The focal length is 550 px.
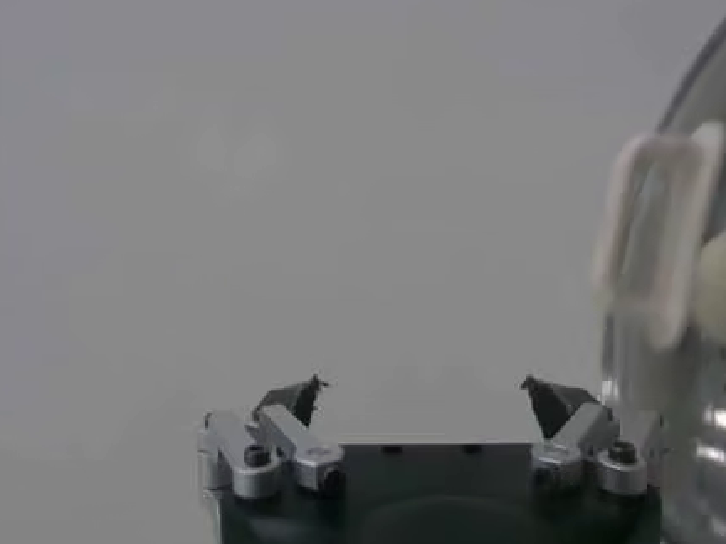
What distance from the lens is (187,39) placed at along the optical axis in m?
0.64

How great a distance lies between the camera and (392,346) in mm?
597

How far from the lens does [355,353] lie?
597 mm

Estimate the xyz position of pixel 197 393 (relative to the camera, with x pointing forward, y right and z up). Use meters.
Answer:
(0.596, -0.174, -0.128)

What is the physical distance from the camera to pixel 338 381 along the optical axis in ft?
1.95

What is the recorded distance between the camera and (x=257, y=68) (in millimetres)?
630

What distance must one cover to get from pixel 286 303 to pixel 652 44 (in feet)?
1.70

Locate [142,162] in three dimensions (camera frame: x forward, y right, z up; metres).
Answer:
(0.624, -0.244, 0.122)

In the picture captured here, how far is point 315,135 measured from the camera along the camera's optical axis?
621 millimetres

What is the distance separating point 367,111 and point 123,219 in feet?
0.96

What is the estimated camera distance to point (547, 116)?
617 mm

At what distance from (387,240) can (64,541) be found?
1.492ft

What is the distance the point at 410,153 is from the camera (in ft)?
2.02

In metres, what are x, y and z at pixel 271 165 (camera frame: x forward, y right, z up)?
(0.620, -0.101, 0.119)

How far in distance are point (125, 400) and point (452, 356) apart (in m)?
0.35

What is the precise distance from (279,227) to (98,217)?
0.655 feet

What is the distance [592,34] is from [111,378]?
2.165ft

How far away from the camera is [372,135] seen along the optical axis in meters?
0.62
